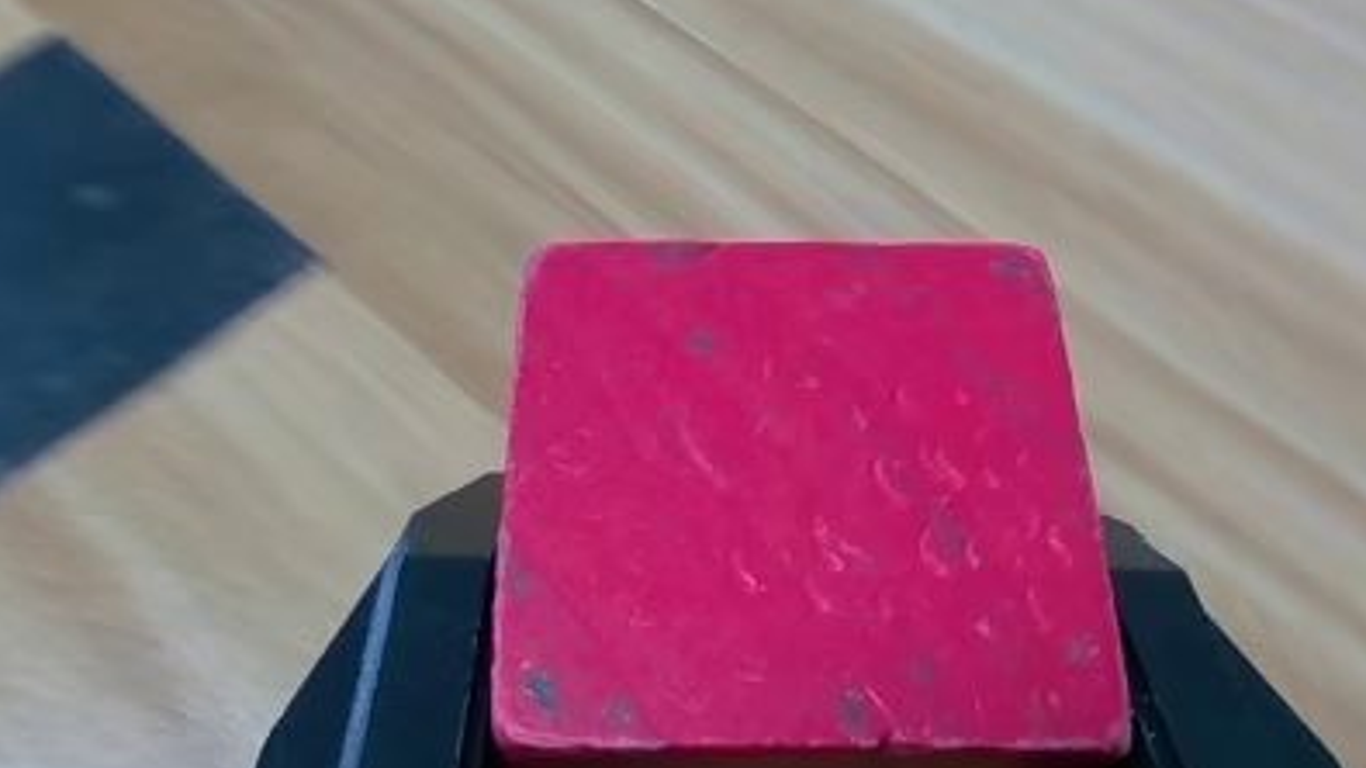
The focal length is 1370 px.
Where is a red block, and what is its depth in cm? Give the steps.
Position in the image: (807, 624)
Opposite edges: (499, 572), (1104, 572)
Size in the image = 1104 - 499 = 605 px
Physical size: about 4.0 cm
Distance = focal length * physical size / size in the image = 1370 * 4.0 / 605 = 9.1 cm
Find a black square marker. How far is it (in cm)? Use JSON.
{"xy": [22, 254], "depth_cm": 16.1}
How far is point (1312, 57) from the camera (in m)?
0.179
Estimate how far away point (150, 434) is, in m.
0.146
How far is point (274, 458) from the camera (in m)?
0.145
